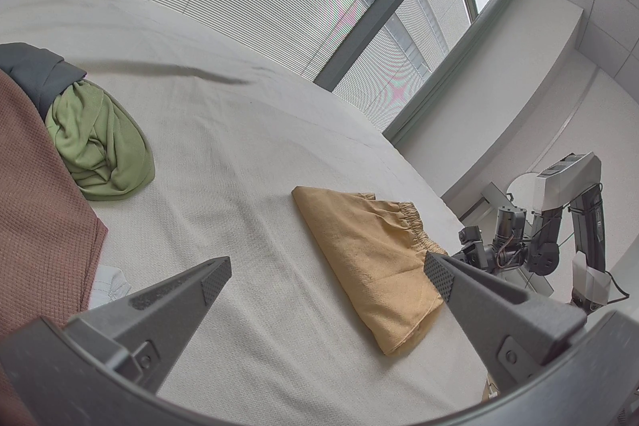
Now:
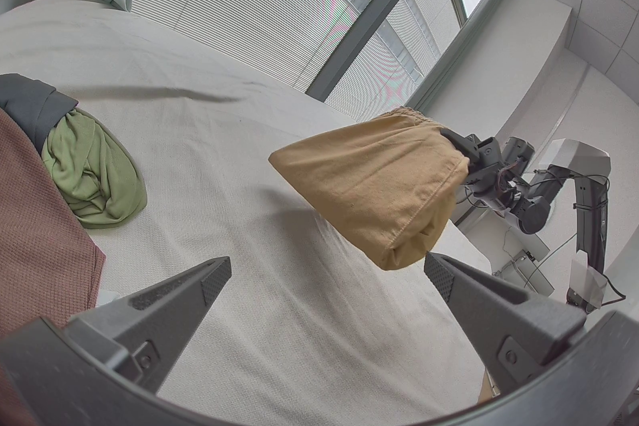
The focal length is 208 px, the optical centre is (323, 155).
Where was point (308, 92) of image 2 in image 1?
[316, 81]
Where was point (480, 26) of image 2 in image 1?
[490, 23]
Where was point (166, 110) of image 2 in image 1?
[176, 87]
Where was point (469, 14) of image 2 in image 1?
[480, 10]
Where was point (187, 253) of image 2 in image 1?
[196, 229]
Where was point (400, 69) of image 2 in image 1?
[407, 64]
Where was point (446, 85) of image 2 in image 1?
[455, 80]
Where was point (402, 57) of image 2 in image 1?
[410, 52]
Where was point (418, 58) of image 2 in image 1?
[426, 53]
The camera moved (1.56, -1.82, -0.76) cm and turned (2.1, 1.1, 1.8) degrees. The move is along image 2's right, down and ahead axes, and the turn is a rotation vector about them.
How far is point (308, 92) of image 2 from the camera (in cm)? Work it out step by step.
Match in image 1: (316, 81)
Lens distortion: small
Without the rotation = (316, 81) rotated by (-2.1, -1.1, -1.8) degrees = (310, 90)
Parallax in x = 310 - 308 = 2 px, too small to triangulate
Depth ≈ 151.0 cm
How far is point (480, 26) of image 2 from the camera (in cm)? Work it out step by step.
Match in image 1: (490, 23)
Lens distortion: too large to triangulate
Depth ≈ 168.8 cm
